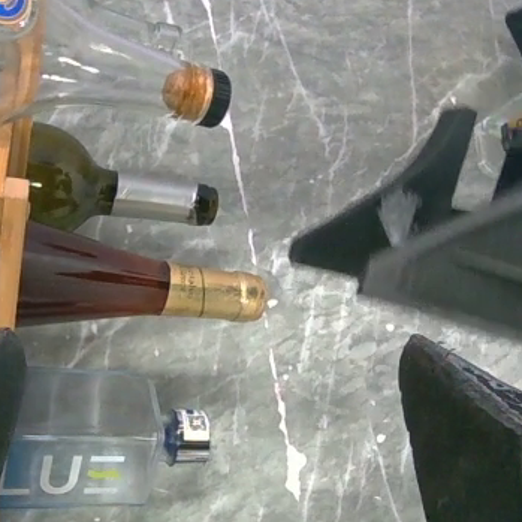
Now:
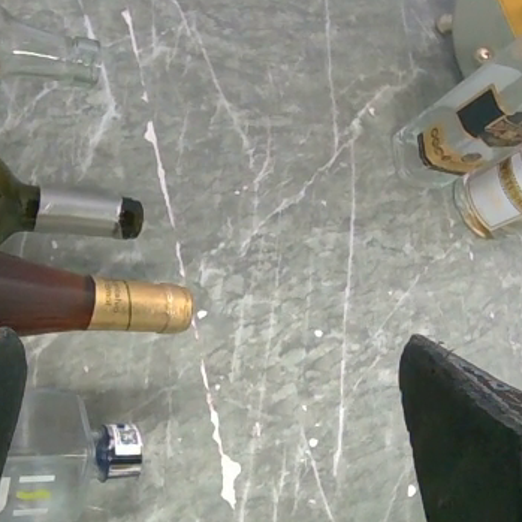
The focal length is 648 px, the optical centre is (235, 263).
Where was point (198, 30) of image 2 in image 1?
[276, 16]
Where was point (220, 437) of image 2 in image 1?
[287, 427]
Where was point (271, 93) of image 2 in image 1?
[349, 80]
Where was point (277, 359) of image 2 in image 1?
[346, 352]
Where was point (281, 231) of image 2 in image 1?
hidden
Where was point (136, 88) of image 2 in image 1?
hidden
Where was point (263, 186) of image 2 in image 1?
[339, 175]
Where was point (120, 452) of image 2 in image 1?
[188, 437]
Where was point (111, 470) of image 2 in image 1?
[179, 454]
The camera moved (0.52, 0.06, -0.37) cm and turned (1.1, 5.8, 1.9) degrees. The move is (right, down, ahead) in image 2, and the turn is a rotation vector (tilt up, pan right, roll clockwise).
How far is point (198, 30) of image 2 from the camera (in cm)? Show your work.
Same point in image 1: (276, 16)
Lens distortion: small
Without the rotation = (276, 16) rotated by (-1.1, -5.8, -1.9) degrees = (202, 30)
Shift in x = 202 - 198 = 4 px, too small to triangulate
Estimated depth: about 62.2 cm
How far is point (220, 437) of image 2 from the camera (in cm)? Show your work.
Same point in image 1: (287, 427)
Lens distortion: small
Without the rotation = (287, 427) rotated by (-1.1, -5.8, -1.9) degrees = (227, 439)
Shift in x = 227 - 220 = 7 px, too small to triangulate
Estimated depth: about 50.3 cm
